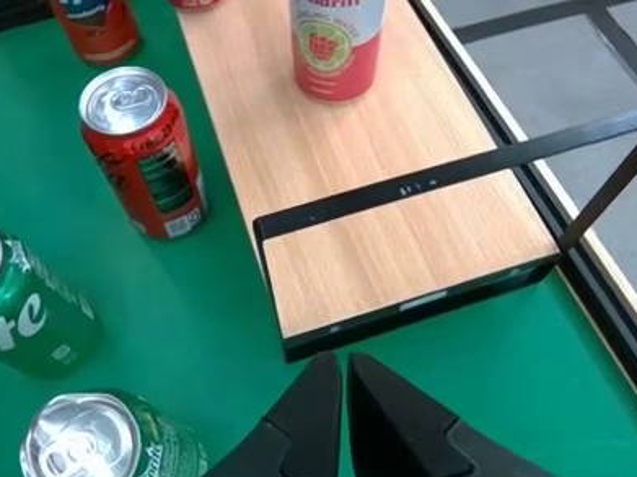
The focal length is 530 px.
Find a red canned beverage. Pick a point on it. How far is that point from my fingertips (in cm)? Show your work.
Where the fingertips would meet: pixel (353, 378), depth ≈ 10.9 cm
Red canned beverage: pixel (132, 114), depth ≈ 31.8 cm
Forward = object depth - fingertip depth = 31.8 - 10.9 = 20.9 cm
Right of the fingertips ≈ -11.2 cm
Down from the fingertips ≈ -12.3 cm
Total distance = √(forward² + right² + down²) = √(20.9² + (-11.2)² + (-12.3)²) = 26.7 cm
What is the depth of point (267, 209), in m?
0.375
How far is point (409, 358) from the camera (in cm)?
37.2
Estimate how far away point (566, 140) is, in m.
0.227
